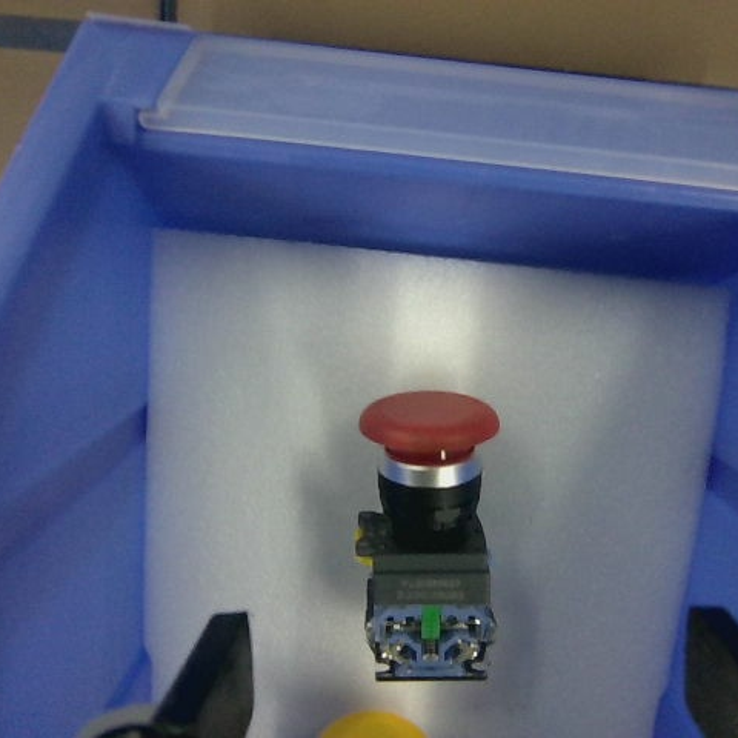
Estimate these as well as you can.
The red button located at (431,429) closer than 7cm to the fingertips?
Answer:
Yes.
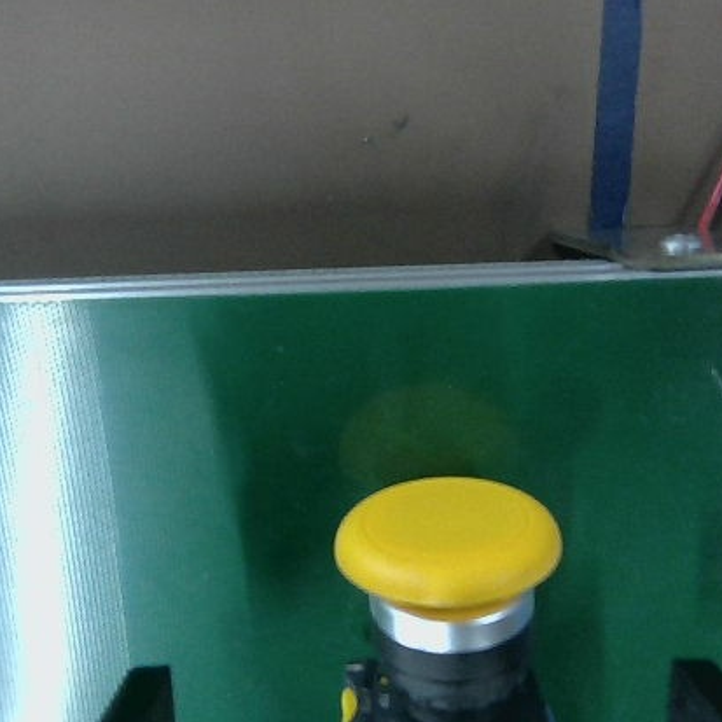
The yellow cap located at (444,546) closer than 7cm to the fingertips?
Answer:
Yes.
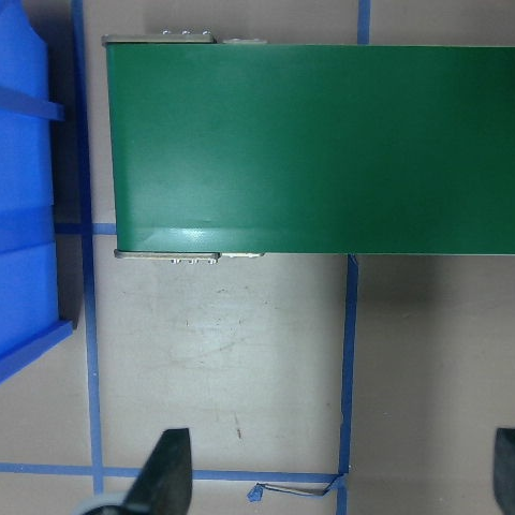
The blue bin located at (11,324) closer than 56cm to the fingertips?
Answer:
Yes.
